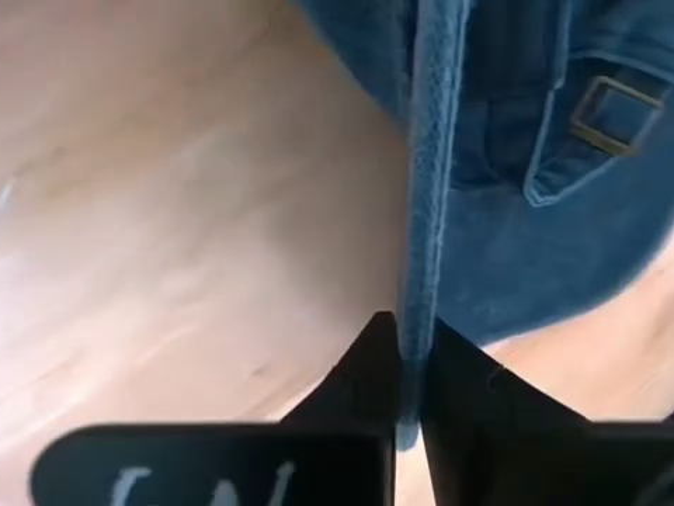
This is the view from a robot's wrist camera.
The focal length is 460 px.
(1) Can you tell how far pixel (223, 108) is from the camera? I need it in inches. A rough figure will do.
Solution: 5 in
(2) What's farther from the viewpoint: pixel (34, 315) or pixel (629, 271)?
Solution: pixel (629, 271)
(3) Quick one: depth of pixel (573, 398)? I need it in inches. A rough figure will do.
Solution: 10 in
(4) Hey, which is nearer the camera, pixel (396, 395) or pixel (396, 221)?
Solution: pixel (396, 395)
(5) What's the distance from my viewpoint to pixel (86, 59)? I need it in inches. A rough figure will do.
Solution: 4 in
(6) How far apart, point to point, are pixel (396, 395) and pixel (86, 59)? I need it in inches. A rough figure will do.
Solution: 4 in
